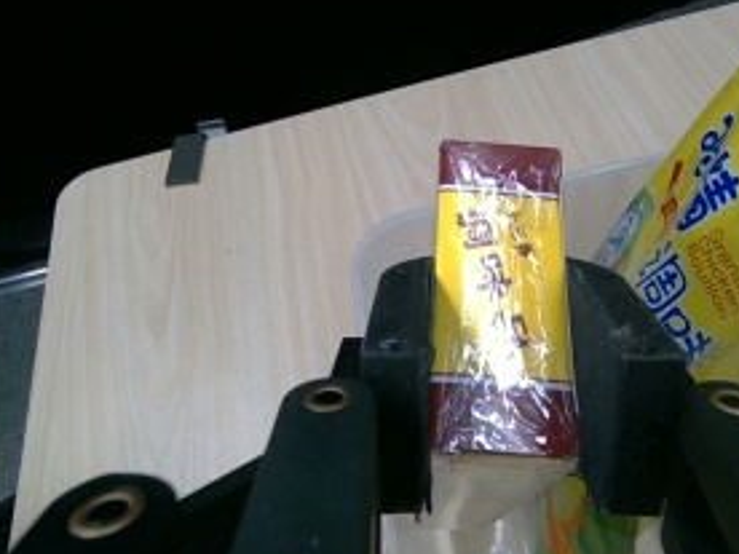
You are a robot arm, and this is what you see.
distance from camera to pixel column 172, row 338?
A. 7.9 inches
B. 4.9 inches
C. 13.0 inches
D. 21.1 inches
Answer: C
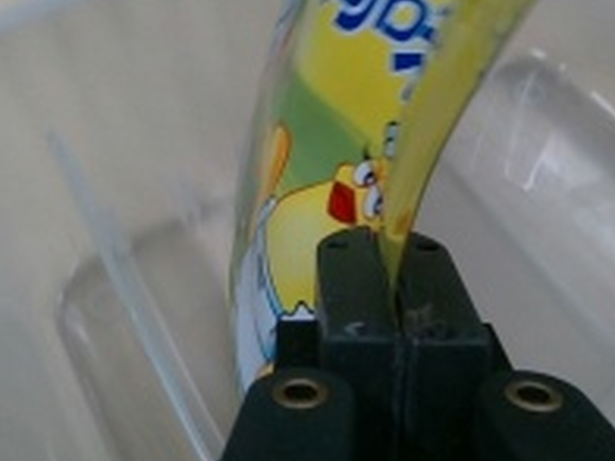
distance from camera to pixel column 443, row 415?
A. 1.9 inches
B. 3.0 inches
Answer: B
